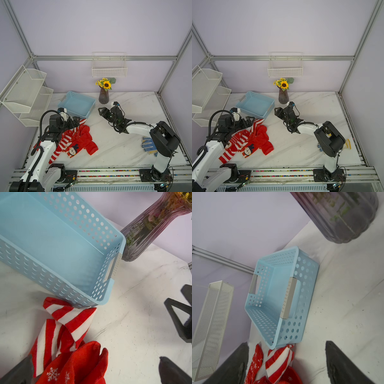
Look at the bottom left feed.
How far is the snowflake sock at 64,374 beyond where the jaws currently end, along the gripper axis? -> 5.3 cm.
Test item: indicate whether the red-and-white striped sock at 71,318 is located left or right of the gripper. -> Left.
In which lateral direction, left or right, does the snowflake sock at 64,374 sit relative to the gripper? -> Left.
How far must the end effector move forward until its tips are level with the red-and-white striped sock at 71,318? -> 11.2 cm.
